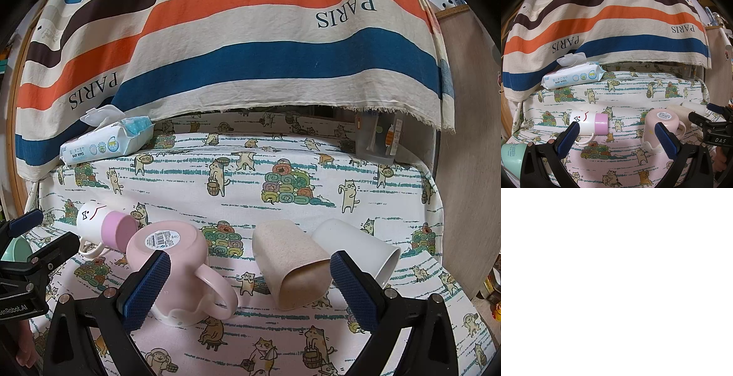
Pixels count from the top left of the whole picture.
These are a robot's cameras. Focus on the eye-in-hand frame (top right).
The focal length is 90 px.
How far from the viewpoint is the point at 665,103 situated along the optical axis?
31.0 cm

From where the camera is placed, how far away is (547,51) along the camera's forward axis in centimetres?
18.5

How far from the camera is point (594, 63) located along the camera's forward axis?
0.265 metres

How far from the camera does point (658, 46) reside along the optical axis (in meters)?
0.288

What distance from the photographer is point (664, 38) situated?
27.4cm

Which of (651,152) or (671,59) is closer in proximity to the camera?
(651,152)

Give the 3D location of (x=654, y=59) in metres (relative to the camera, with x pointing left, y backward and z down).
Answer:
(-0.151, -0.311, -0.148)

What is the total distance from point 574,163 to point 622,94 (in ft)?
0.795

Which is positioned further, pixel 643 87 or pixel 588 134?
pixel 643 87

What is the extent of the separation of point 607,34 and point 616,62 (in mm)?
148

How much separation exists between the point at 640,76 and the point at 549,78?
0.343 m

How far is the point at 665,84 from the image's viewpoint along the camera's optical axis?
0.297 m

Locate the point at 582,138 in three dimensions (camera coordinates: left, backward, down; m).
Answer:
(0.101, -0.232, 0.125)

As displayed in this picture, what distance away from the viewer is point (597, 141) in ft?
0.743

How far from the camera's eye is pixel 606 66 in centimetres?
40.0

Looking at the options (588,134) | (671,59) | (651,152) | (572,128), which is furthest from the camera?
(671,59)

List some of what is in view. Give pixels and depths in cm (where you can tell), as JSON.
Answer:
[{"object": "pink cup", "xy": [667, 124], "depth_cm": 15.1}, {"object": "mint green cup", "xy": [512, 157]}]

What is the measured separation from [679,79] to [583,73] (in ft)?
1.263
